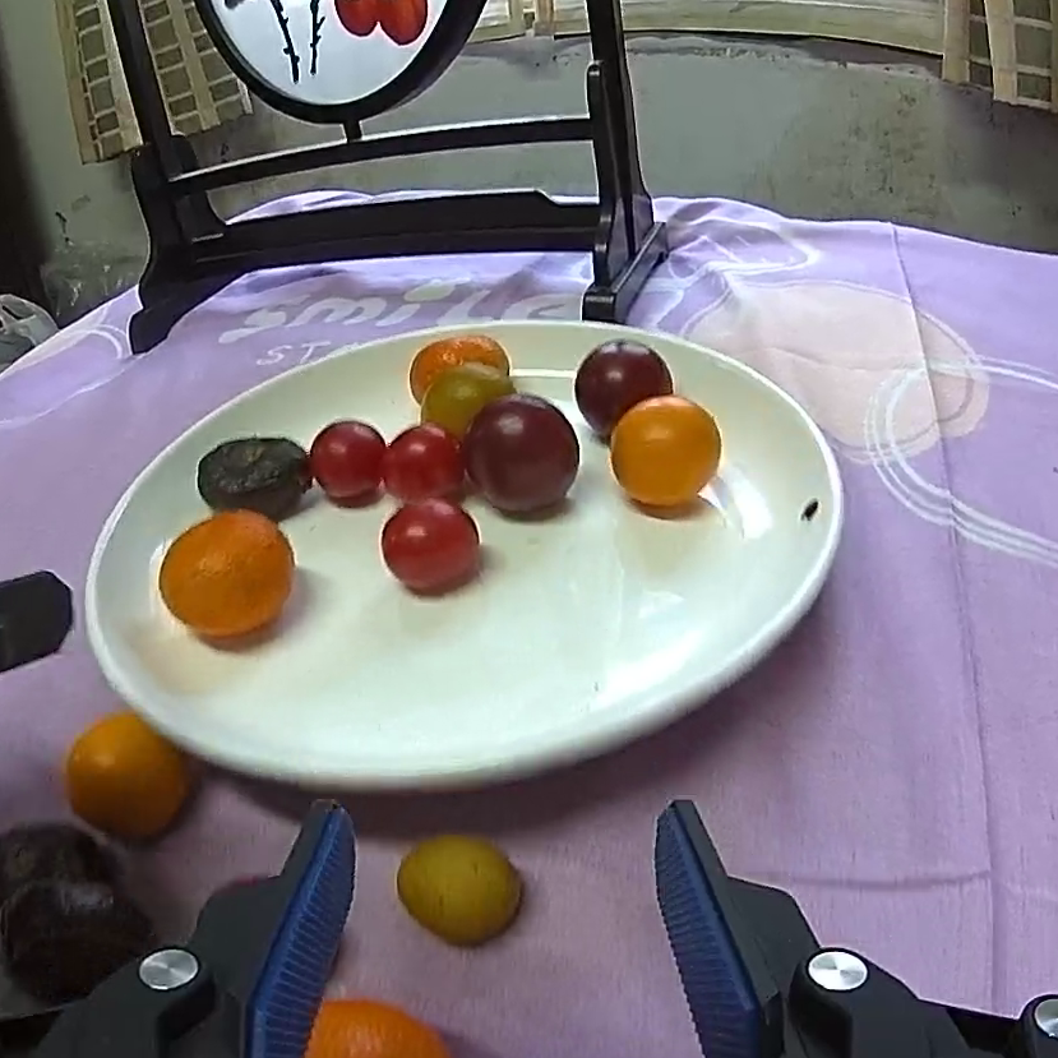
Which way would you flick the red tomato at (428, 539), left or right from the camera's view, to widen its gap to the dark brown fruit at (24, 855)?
right
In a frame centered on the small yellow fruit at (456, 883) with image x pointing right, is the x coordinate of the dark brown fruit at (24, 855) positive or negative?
negative
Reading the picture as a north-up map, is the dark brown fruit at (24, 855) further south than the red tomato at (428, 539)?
yes
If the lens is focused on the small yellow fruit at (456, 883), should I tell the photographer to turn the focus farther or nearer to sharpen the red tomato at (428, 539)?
farther
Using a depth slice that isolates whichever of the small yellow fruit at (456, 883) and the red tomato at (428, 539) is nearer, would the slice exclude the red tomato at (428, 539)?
yes
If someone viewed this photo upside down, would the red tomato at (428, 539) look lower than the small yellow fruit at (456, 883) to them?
yes
